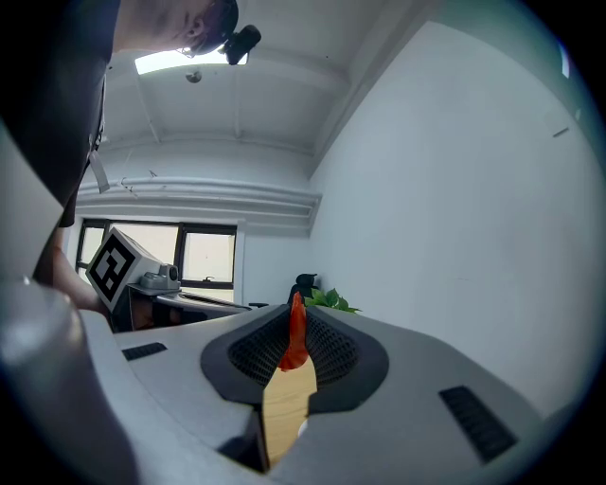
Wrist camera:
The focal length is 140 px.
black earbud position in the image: Not in this picture
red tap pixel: Not in this picture
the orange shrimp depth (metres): 0.10
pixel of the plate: Not in the image
